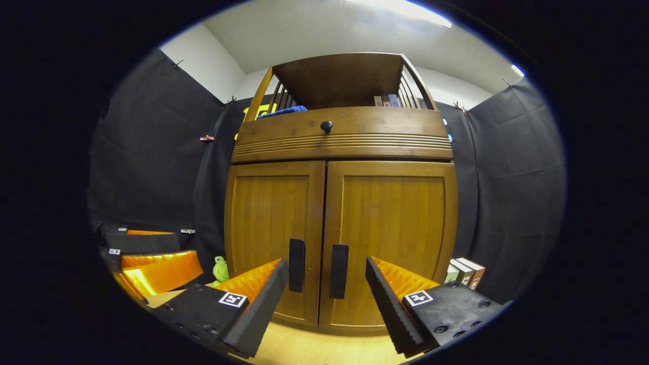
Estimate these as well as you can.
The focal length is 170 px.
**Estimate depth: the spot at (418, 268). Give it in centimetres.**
About 25.6 centimetres

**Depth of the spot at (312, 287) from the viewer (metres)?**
About 0.312 metres

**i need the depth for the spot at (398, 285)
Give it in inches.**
About 3.3 inches

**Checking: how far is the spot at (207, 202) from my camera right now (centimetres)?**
About 87.1 centimetres

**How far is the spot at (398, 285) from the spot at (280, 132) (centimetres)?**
About 42.2 centimetres

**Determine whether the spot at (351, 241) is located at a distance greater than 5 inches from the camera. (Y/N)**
Y

